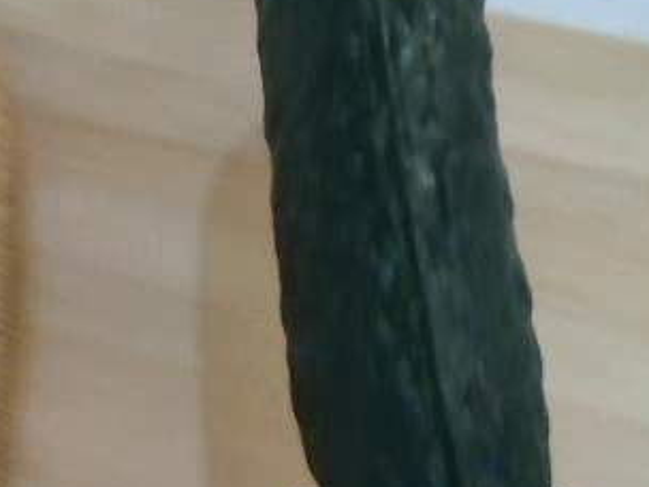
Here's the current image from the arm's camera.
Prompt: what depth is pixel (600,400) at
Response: Roughly 36.9 cm.

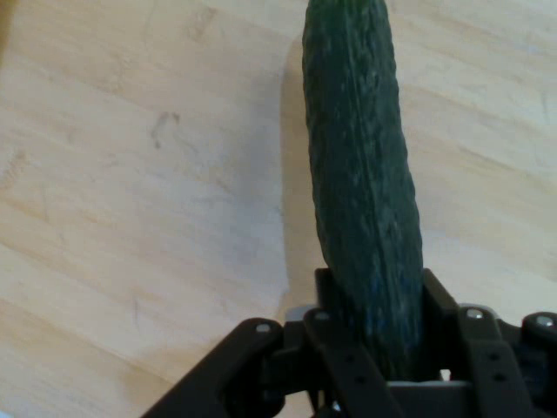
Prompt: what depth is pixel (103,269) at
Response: Roughly 27.5 cm.

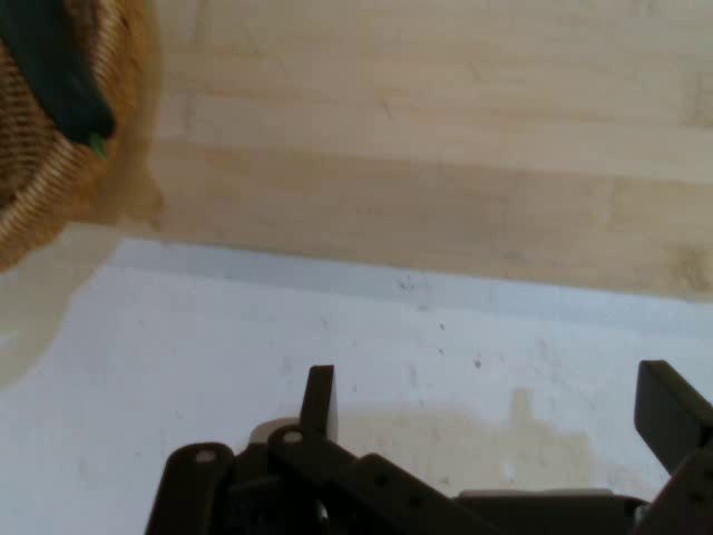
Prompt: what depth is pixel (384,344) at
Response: Roughly 32.0 cm.

